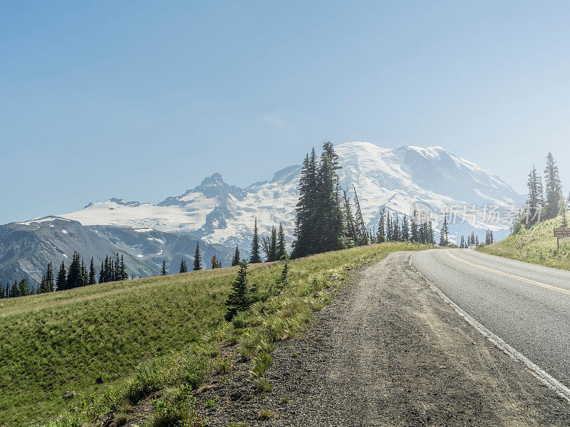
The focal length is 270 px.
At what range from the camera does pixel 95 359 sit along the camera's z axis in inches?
701

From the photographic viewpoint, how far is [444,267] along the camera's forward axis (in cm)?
1739

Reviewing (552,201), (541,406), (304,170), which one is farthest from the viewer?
(552,201)

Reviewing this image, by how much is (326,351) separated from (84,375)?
17997 mm

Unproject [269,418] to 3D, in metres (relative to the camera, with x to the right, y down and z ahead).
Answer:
(-0.25, 3.41, 4.46)

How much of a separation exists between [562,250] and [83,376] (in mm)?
37218

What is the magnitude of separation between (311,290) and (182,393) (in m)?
8.14

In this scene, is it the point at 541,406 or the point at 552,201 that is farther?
the point at 552,201

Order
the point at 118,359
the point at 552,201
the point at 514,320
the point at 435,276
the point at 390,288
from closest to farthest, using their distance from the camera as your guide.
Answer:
1. the point at 514,320
2. the point at 390,288
3. the point at 435,276
4. the point at 118,359
5. the point at 552,201

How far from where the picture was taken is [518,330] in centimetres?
647

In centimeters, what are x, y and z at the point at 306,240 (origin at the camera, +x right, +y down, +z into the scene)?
(312, 407, 3984)

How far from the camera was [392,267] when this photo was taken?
1717cm

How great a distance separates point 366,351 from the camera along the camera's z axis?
240 inches

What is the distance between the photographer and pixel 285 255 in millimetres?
20297

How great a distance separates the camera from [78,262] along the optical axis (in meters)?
75.6

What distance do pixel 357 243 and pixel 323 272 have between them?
34.5 m

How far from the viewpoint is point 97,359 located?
1772 cm

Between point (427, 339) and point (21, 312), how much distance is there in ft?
108

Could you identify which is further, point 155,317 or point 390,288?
point 155,317

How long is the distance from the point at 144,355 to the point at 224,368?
14856 millimetres

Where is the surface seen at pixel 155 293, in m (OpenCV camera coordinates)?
(-12.93, 8.01, 26.83)

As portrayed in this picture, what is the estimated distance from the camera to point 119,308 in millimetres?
23500
